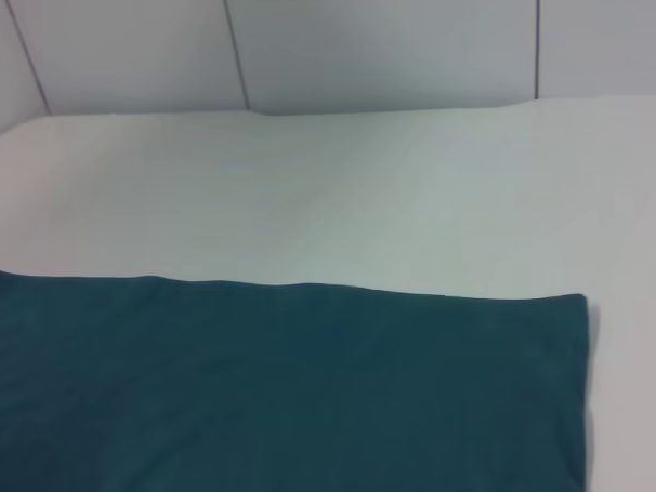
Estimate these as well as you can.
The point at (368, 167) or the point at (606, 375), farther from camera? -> The point at (368, 167)
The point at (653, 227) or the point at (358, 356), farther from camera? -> The point at (653, 227)
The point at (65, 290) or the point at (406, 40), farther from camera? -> The point at (406, 40)
